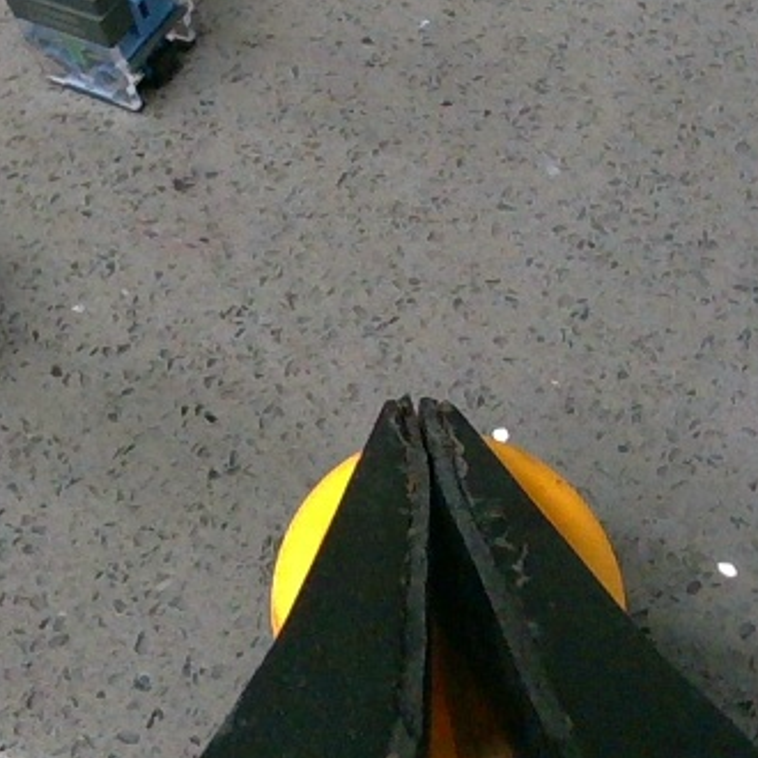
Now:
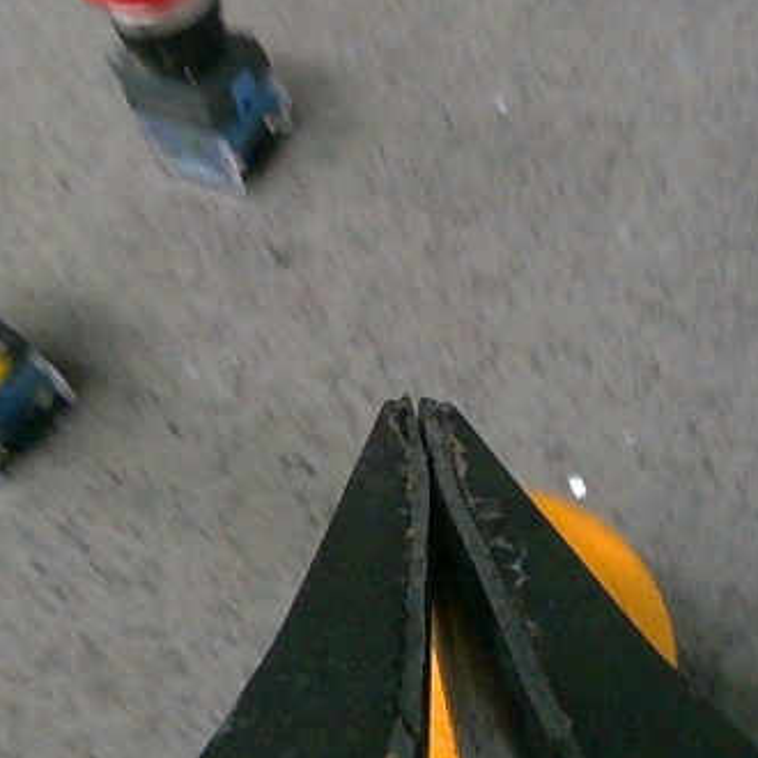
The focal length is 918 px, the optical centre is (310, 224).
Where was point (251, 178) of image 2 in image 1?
[148, 92]
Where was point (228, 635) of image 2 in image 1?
[116, 600]
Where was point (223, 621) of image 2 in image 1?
[111, 585]
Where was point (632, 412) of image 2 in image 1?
[559, 354]
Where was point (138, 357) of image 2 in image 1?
[18, 290]
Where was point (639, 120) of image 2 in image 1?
[571, 43]
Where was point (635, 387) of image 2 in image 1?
[562, 327]
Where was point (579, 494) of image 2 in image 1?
[503, 443]
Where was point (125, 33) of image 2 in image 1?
out of view
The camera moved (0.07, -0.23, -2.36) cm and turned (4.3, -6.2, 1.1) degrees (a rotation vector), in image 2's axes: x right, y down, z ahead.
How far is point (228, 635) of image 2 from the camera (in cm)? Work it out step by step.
Match in image 1: (116, 600)
Lens distortion: small
With the camera's turn undone = (116, 600) rotated by (-4.3, 6.2, -1.1) degrees = (221, 679)
Disparity in y = 679 - 635 = 44 px
Pixels from centre = 679 - 224 = 455 px
Depth = (focal length * move down - pixels from centre * move ahead) / disparity = (918 * (-0.23) - 455 * (-2.36)) / 44 = (-211.14 - (-1073.8)) / 44 = 862.66 / 44 = 19.6 cm
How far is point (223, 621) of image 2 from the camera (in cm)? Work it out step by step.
Match in image 1: (111, 585)
Lens distortion: small
With the camera's turn undone = (111, 585) rotated by (-4.3, 6.2, -1.1) degrees = (216, 663)
Disparity in y = 663 - 621 = 42 px
Pixels from centre = 663 - 224 = 439 px
Depth = (focal length * move down - pixels from centre * move ahead) / disparity = (918 * (-0.23) - 439 * (-2.36)) / 42 = (-211.14 - (-1036.04)) / 42 = 824.9 / 42 = 19.6 cm
